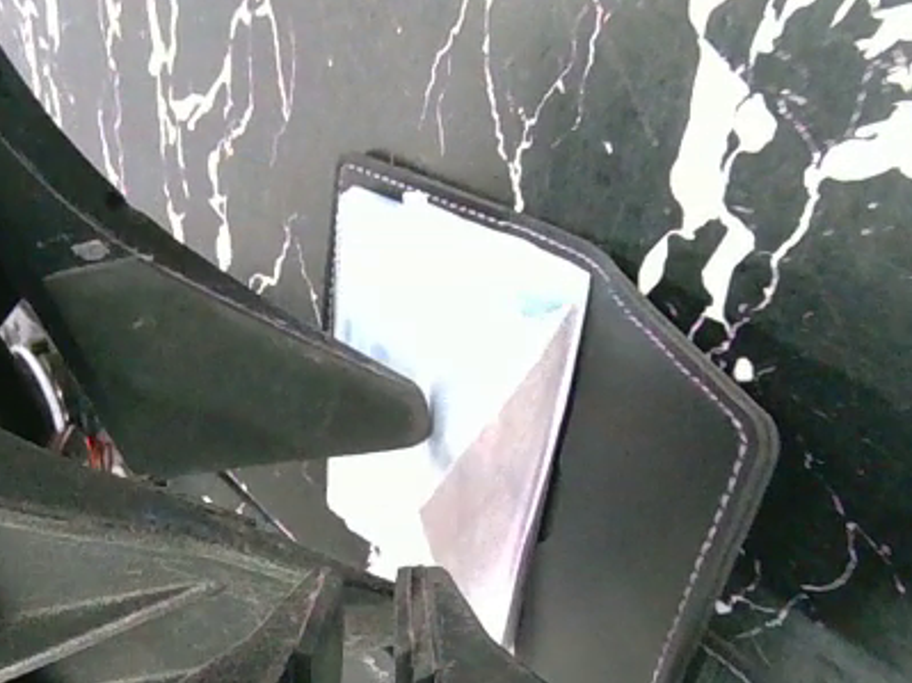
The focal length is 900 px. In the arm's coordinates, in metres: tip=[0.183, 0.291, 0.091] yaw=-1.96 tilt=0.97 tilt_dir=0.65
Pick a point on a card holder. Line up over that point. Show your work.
Card holder: at (668, 451)
Going straight down, the gripper lands at: (621, 473)
Gap right in the picture ≈ 0.011 m
Gap up in the picture ≈ 0.009 m
Picture right, in the arm's axes = (cos(yaw), sin(yaw)) = (cos(-1.96), sin(-1.96)) = (-0.379, -0.925)
Picture up, in the arm's axes = (-sin(yaw), cos(yaw)) = (0.925, -0.379)
Move = gap right · picture right + gap up · picture up = 0.011 · (-0.379, -0.925) + 0.009 · (0.925, -0.379) = (0.004, -0.014) m
New position = tip + move = (0.183, 0.291) + (0.004, -0.014) = (0.187, 0.277) m
Distance to move = √(0.004² + (-0.014)²) = 0.015 m
Lined up before the move (within 0.02 m)? 0.015 < 0.02, so yes
